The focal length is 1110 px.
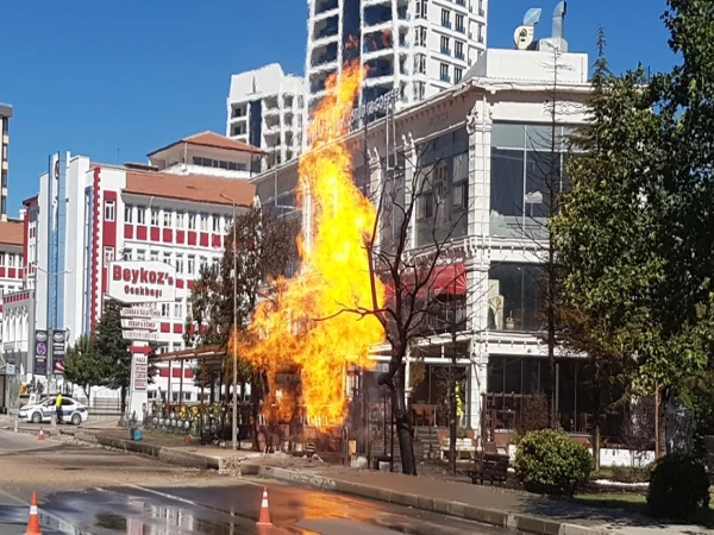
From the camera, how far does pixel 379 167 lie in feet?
158

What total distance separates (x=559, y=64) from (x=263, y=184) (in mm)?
20292

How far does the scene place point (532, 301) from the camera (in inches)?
1724

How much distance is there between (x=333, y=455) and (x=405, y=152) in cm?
1808

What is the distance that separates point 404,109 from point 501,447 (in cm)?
1722

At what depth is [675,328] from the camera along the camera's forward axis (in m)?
17.7

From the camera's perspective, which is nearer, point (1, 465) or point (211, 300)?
point (1, 465)

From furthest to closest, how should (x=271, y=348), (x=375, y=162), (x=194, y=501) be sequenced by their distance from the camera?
1. (x=375, y=162)
2. (x=271, y=348)
3. (x=194, y=501)

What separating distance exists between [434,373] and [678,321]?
28.2 m

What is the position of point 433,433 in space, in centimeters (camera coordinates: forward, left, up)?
(3876, -267, -579)

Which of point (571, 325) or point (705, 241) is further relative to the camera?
point (571, 325)

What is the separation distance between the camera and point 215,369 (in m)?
44.4

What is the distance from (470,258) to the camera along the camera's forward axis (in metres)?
43.4

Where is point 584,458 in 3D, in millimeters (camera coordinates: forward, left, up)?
(22603, -4621, -3873)

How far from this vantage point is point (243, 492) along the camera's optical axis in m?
23.6

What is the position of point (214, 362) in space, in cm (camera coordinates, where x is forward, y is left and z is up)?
(4333, 556, -370)

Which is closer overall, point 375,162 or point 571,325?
point 571,325

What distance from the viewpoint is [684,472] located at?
18474mm

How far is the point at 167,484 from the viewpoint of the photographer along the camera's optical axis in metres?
25.1

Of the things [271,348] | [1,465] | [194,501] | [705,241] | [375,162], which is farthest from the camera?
[375,162]

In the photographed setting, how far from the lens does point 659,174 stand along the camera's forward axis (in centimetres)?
1771

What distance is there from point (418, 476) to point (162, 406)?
29.0 metres

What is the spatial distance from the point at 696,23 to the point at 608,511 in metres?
8.40
